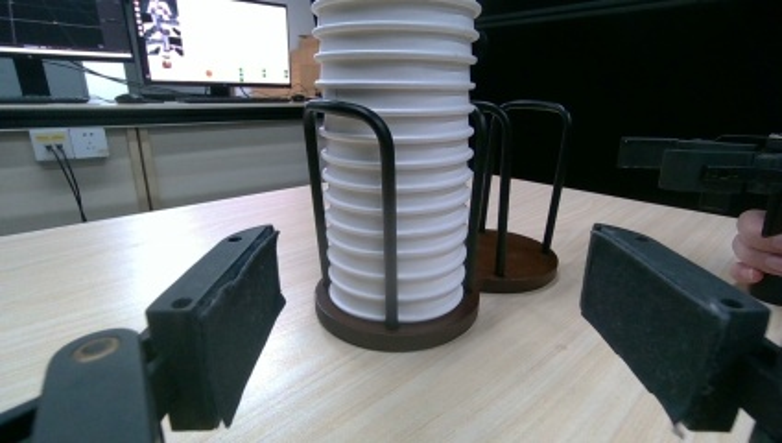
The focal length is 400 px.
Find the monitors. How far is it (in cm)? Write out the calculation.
Position in the image: (216, 43)
Edges: (144, 43), (286, 43)
Span in pixels = 286 − 144 = 142 px
Real span ≈ 57.4 cm
Distance = focal length × real span / span in pixels = 400 × 57.4 / 142 = 161.7 cm
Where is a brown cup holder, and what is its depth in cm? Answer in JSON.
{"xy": [397, 327], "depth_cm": 22.1}
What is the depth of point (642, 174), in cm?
72.6
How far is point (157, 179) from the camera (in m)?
1.357
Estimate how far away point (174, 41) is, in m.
1.531
